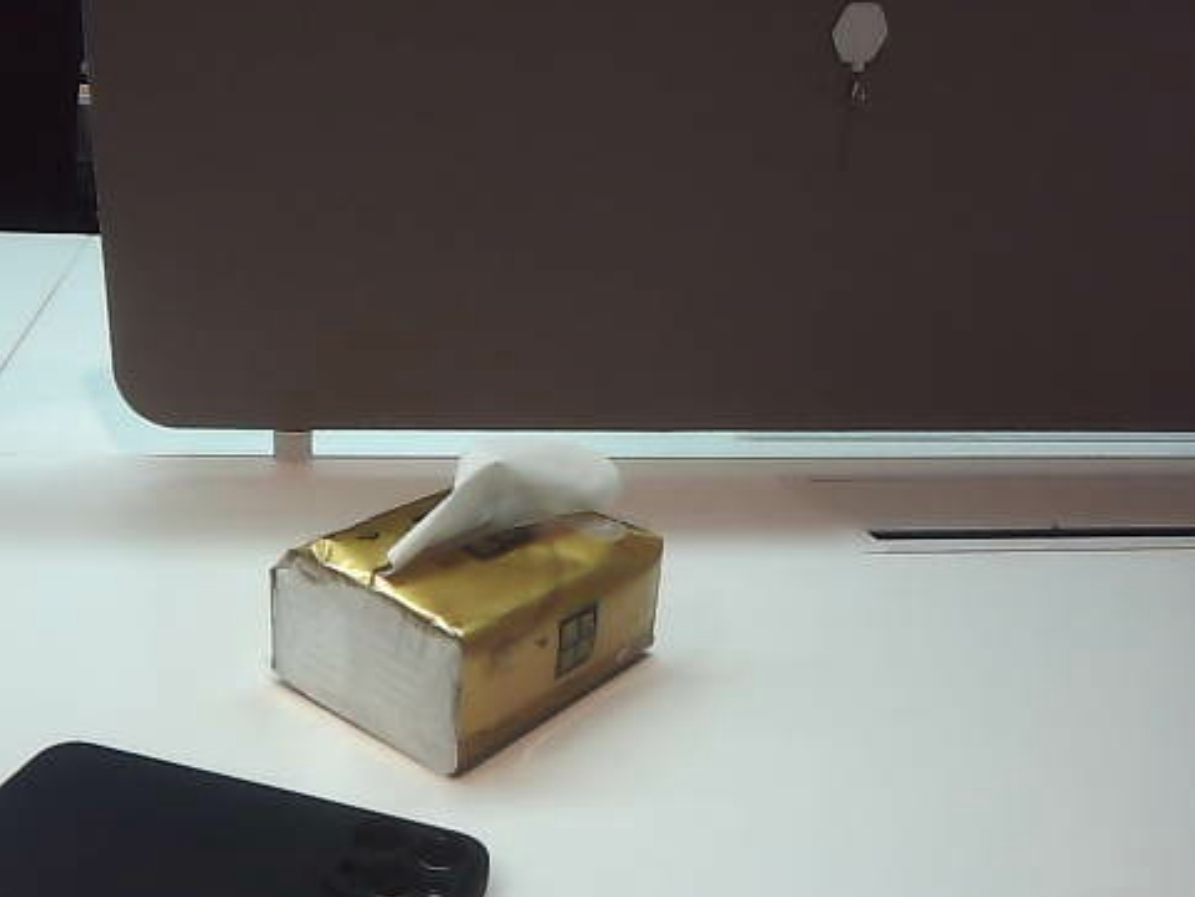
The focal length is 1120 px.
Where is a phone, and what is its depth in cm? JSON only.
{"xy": [199, 868], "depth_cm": 34.2}
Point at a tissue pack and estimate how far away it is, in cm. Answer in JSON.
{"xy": [468, 627], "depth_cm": 38.9}
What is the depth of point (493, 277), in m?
0.655
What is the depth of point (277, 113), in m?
0.596
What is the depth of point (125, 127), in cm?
58.8
